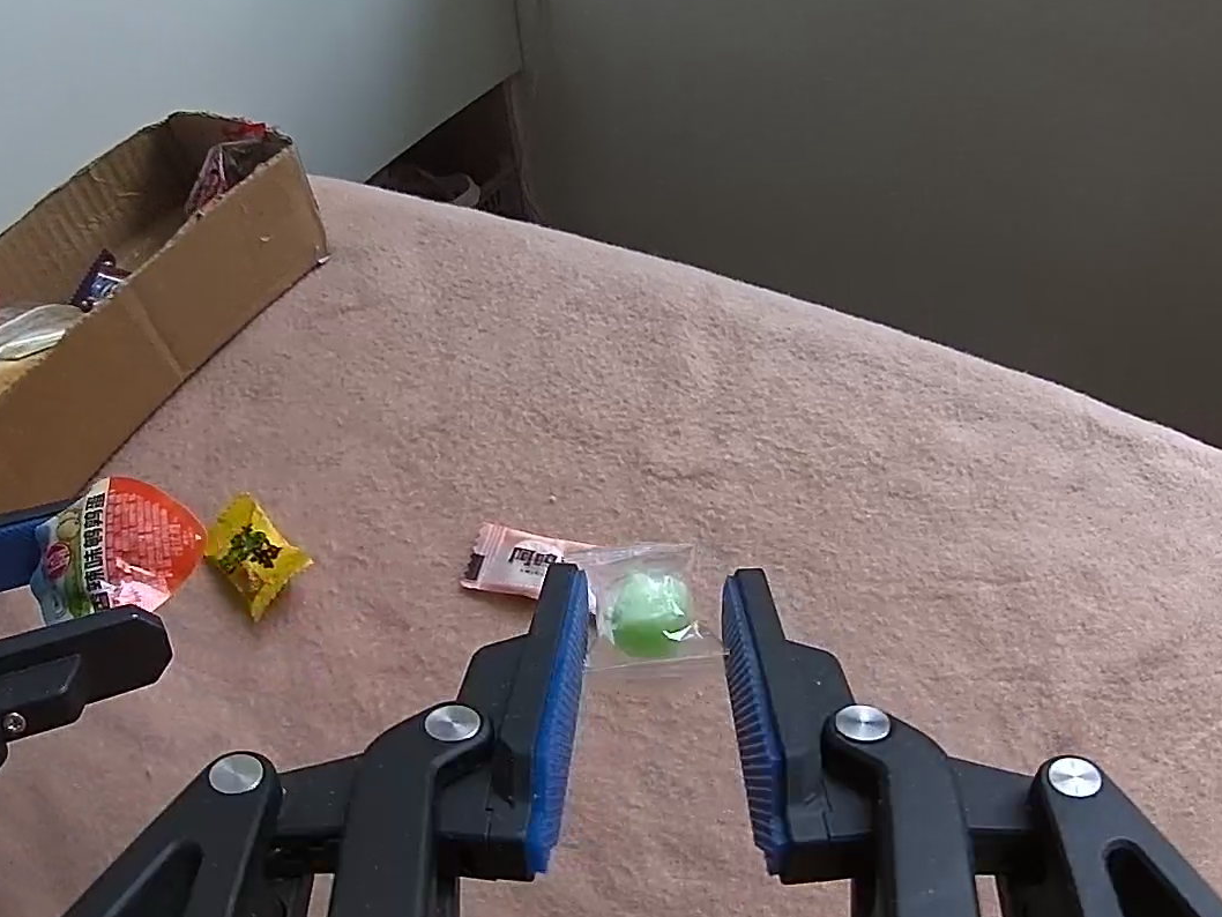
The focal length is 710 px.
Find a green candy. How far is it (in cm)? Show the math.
Location: (652, 608)
Edge pixels: (606, 614), (691, 614)
Span in pixels = 691 - 606 = 85 px
Actual span ≈ 1.4 cm
Depth = focal length · actual span / span in pixels = 710 · 1.4 / 85 = 11.7 cm
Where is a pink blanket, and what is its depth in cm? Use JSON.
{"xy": [1030, 572], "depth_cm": 19.6}
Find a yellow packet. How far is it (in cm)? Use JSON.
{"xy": [247, 551], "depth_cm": 20.4}
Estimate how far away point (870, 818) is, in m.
0.07
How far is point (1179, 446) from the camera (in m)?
0.22
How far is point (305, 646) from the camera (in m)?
0.19
